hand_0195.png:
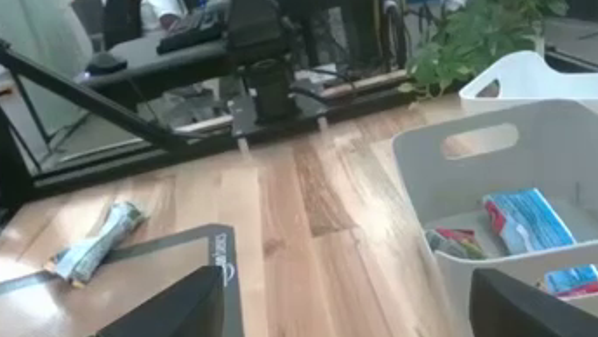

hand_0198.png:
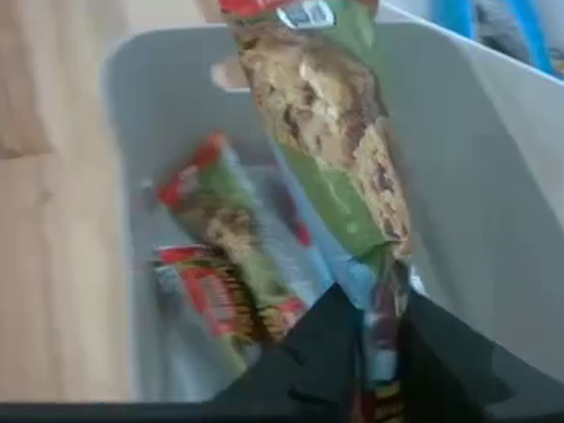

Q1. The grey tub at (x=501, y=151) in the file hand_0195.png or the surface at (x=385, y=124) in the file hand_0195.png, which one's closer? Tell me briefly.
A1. That would be the grey tub at (x=501, y=151) in the file hand_0195.png.

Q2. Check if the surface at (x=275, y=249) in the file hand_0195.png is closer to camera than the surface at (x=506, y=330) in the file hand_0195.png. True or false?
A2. false

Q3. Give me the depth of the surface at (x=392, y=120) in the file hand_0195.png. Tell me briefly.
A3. The surface at (x=392, y=120) in the file hand_0195.png sits about 71.6 centimetres away.

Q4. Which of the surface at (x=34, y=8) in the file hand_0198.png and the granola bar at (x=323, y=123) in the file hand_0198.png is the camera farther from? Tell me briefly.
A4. That would be the surface at (x=34, y=8) in the file hand_0198.png.

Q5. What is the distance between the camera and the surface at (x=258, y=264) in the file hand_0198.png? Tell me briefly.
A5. 19.5 centimetres or so.

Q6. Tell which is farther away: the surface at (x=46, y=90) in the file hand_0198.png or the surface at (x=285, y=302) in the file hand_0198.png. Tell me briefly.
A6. the surface at (x=46, y=90) in the file hand_0198.png

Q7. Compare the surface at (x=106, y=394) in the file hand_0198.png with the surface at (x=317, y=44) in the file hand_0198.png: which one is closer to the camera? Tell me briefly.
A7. The surface at (x=317, y=44) in the file hand_0198.png is closer.

